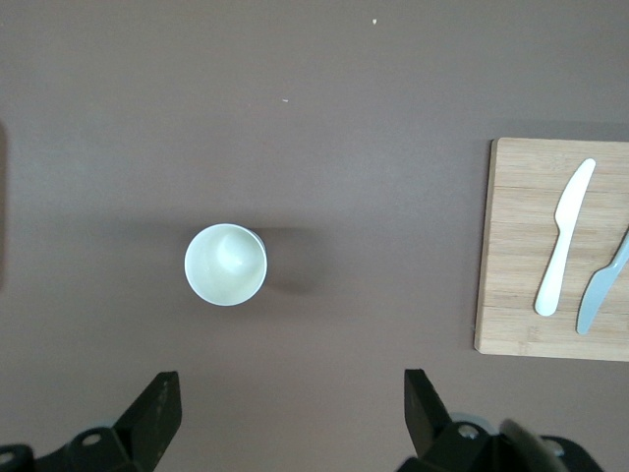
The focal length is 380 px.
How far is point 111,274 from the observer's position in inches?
17.11

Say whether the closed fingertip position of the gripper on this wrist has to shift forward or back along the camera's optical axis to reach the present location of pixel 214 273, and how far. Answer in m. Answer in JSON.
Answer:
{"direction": "forward", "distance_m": 0.233}

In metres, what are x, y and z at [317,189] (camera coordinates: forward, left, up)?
(0.421, -0.001, 0.053)

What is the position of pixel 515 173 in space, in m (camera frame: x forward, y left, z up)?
(0.402, -0.211, 0.068)

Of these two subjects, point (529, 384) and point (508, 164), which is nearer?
point (508, 164)

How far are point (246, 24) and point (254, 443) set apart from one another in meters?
0.477

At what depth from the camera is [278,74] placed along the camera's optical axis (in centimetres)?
41.1

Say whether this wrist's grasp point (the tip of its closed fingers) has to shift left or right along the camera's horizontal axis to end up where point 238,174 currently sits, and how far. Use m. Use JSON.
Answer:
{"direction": "left", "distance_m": 0.076}

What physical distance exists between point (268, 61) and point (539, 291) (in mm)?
385

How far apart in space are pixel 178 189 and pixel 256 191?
8.7 centimetres

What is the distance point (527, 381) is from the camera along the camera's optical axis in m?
0.435

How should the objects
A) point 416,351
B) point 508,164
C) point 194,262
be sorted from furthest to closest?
point 416,351
point 508,164
point 194,262

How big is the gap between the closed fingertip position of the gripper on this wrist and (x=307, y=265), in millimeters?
266

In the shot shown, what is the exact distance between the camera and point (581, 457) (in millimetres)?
91

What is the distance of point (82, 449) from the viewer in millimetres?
99

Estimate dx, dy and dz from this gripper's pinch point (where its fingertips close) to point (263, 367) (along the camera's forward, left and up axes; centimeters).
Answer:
(27.7, 5.1, -9.1)

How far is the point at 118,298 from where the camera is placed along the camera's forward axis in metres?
0.437

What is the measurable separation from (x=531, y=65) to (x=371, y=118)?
180 mm

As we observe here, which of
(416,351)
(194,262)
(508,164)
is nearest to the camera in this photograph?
(194,262)

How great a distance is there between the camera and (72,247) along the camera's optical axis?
17.03 inches

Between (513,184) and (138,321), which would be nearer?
(513,184)

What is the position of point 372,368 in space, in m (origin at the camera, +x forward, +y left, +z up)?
(0.438, -0.065, -0.151)

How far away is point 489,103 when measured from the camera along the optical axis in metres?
0.409

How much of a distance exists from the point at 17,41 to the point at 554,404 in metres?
0.729

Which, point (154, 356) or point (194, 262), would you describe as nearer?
point (194, 262)

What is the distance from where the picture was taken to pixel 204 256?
15.07 inches

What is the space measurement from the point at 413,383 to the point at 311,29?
388 mm
